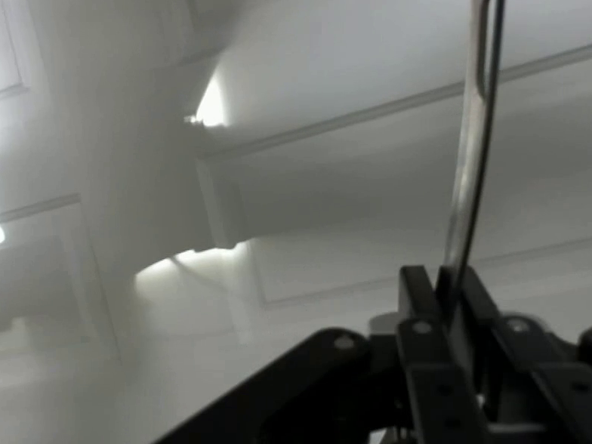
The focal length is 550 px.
Query: Taking depth into account, what's the distance between the spot at pixel <288, 389> and the spot at pixel <66, 334>? Use centimetres. No need to be exact. Answer in JSON.
Result: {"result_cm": 66}
Query: Taking depth into account, what's the distance between the spot at pixel <229, 343> and the spot at pixel <183, 98>? Use centimetres. No need to be exact. Answer in JSON.
Result: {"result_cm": 27}
Query: Taking depth into account, what's the distance between the spot at pixel <402, 25> and the spot at pixel <568, 408>? Use centimetres. No need to be exact. Answer in JSON.
Result: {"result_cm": 50}
Query: In this picture, how far from the camera is the spot at pixel <288, 389>? Use centimetres. No need to be exact. Answer in JSON.
Result: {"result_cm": 10}
Query: Does the spot at pixel <568, 408> appear deeper in the image than the spot at pixel <66, 334>? Answer in JSON.
Result: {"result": false}
Query: Need to know the nearer one: the spot at pixel <402, 25> or the spot at pixel <229, 343>. Answer in JSON.
Result: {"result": "spot at pixel <402, 25>"}
Query: I wonder if the spot at pixel <183, 98> is further away from the camera than the spot at pixel <423, 4>. Answer in JSON.
Result: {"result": true}
